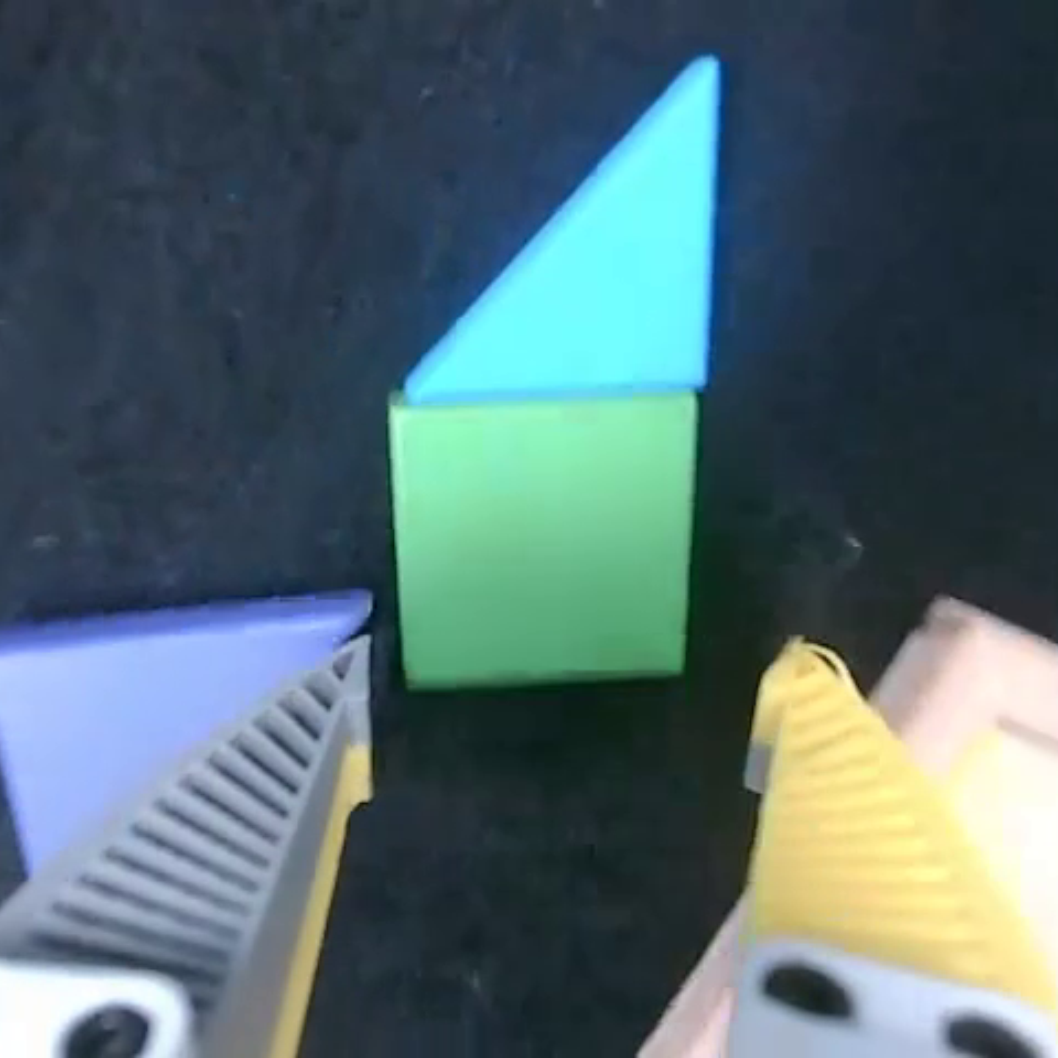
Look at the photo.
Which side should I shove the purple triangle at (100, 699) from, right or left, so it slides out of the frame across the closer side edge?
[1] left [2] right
2
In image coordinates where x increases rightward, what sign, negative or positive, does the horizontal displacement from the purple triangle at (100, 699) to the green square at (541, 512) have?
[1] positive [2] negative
1
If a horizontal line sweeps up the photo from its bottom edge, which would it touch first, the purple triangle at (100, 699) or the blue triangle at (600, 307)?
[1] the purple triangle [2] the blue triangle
1
